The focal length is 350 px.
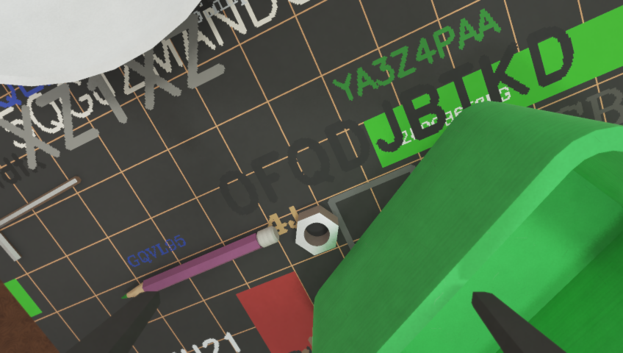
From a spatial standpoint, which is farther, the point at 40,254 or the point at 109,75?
the point at 40,254

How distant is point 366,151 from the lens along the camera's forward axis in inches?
6.40

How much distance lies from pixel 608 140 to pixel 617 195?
85 mm

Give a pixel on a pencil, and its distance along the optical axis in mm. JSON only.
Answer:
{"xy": [208, 261], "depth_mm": 173}

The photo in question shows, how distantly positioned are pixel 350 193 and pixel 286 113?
0.160ft

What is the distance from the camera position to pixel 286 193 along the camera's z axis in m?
0.170

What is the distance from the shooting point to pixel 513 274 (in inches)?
6.92

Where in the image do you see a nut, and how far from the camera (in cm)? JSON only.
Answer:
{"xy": [317, 241], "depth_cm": 17.1}

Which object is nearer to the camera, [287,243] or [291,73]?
[291,73]

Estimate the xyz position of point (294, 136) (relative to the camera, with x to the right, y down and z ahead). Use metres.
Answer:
(-0.008, -0.019, 0.162)

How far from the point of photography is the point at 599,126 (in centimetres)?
8.9

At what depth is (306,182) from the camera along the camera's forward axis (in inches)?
6.61

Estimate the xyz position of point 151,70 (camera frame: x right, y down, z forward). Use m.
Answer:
(-0.071, -0.047, 0.155)

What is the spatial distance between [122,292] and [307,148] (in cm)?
12.9

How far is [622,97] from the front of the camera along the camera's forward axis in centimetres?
15.2

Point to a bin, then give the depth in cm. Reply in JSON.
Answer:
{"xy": [471, 223], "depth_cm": 10.4}

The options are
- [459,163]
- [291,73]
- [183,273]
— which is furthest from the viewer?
[183,273]

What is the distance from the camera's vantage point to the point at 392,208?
0.527ft

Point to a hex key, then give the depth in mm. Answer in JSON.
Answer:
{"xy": [29, 208], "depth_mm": 173}

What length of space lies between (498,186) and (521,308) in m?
0.116

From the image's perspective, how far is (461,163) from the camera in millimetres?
128
